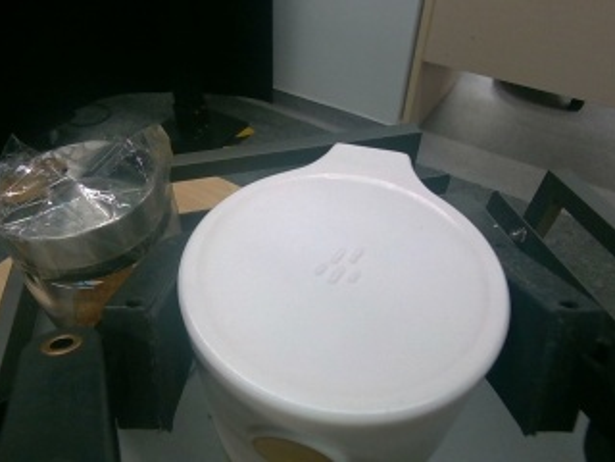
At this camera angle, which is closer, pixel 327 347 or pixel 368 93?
pixel 327 347

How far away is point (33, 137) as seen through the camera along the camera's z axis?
1479 millimetres

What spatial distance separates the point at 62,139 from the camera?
158.6 cm

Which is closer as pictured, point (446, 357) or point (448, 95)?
point (446, 357)

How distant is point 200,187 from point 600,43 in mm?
1270

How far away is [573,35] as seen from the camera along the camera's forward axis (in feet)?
4.040

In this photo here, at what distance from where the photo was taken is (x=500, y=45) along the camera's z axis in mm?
1350

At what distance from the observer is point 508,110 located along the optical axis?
1.986 m

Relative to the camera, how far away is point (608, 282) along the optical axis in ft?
4.237

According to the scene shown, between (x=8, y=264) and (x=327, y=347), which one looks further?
(x=8, y=264)

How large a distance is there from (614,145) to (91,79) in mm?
2131

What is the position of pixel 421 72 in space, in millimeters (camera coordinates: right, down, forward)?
(445, -620, 1648)

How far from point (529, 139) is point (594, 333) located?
2012 millimetres

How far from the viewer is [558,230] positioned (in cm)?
144.3

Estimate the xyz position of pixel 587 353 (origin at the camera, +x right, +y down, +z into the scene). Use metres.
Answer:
(0.046, 0.020, 0.070)

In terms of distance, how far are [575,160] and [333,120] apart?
101.1 cm

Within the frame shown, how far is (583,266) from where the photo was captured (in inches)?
52.39
